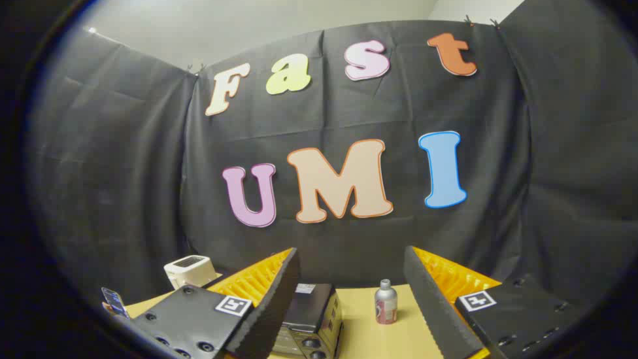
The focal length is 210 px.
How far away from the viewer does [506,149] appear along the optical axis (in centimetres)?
55.1

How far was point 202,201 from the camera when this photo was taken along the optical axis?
1.007m

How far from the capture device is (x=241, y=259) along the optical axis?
93.6 centimetres

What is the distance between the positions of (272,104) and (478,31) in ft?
3.570

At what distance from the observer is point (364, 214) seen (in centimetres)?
73.3

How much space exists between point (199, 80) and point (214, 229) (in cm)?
104.2

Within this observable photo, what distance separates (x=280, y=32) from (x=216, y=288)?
1.359m

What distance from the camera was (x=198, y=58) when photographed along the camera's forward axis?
3.574ft

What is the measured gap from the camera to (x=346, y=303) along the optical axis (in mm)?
645

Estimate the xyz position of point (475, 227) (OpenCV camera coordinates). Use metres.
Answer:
(0.550, 0.215, 0.602)

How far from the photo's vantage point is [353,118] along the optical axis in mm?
752

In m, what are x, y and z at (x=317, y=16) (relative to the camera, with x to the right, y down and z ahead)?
(-0.066, -1.043, 0.869)

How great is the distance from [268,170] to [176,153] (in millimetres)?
655

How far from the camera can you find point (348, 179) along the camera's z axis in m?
0.748

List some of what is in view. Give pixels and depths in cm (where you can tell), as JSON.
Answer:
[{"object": "black toaster oven", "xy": [314, 321], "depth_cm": 33.4}, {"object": "red label", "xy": [382, 307], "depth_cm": 44.2}, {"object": "white appliance", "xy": [189, 271]}, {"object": "pale wooden table", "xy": [382, 347]}]

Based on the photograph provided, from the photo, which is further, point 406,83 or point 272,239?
point 272,239

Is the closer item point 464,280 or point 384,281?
point 464,280

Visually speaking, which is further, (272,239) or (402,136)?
(272,239)
